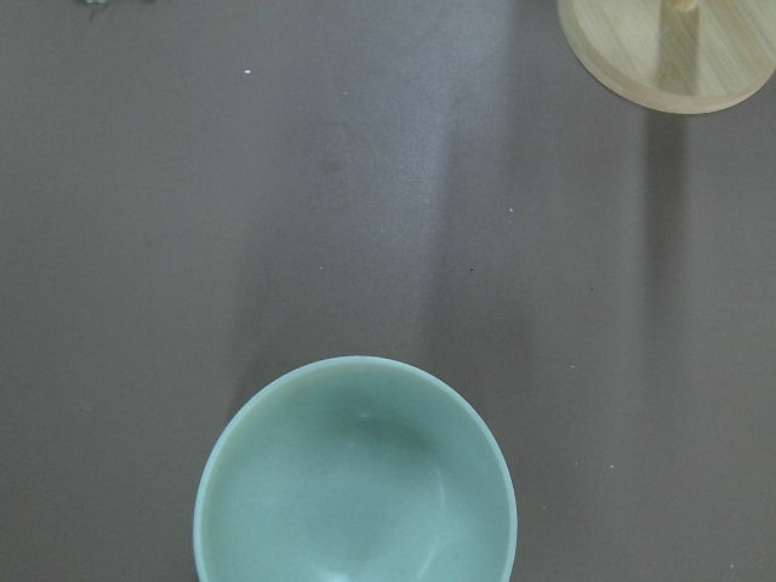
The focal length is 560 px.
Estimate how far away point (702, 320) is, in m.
0.32
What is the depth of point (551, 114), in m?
0.35
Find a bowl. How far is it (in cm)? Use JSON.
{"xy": [357, 472], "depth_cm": 28.8}
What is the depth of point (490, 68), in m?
0.35
